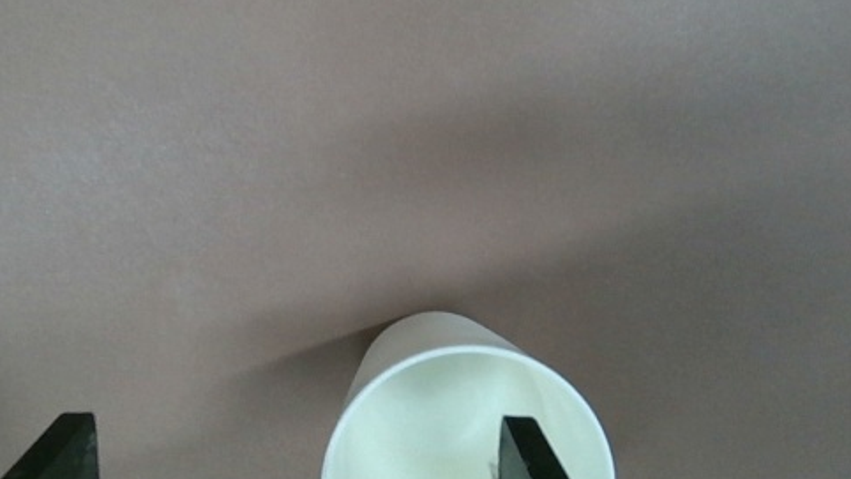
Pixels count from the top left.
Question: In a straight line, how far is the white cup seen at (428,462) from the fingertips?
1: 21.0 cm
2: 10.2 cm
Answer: 2

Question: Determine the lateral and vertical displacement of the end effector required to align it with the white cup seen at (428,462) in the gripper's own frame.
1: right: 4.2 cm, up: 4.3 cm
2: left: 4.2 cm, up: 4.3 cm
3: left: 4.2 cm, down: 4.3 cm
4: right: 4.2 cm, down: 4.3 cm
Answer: 4

